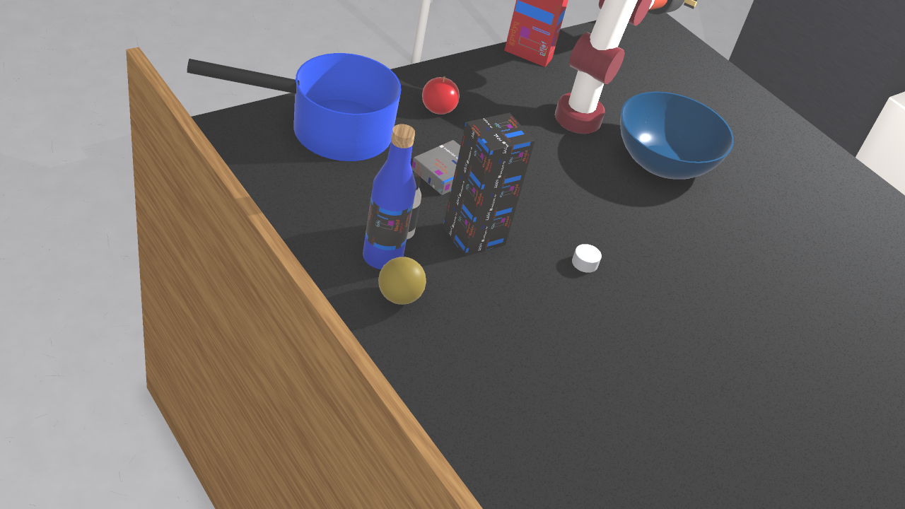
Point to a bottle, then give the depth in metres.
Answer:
(391, 201), 1.389 metres

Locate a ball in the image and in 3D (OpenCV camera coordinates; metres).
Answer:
(401, 281), at (-0.069, 0.036, 1.389)

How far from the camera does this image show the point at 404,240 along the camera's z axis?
1.459 metres

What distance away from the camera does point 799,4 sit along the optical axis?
2922 millimetres

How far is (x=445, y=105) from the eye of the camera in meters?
1.742

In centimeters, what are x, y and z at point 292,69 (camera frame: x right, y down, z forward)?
(-46.6, -53.8, 295.4)

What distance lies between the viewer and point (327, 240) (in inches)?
59.21

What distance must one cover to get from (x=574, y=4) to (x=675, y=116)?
5.903 feet

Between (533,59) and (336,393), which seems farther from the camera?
(533,59)

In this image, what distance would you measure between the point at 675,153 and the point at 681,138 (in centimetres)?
3.6

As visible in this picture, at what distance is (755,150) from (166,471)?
125.9 cm

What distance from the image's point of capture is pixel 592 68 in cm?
172.0

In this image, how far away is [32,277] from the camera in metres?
2.229

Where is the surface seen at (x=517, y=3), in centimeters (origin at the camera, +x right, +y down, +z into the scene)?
(12.2, -46.7, 188.8)

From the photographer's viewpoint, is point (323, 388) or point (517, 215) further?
point (517, 215)

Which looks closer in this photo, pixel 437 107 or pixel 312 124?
pixel 312 124

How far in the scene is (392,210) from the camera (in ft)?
4.591

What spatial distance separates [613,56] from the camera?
1703mm

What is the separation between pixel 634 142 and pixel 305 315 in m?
0.710
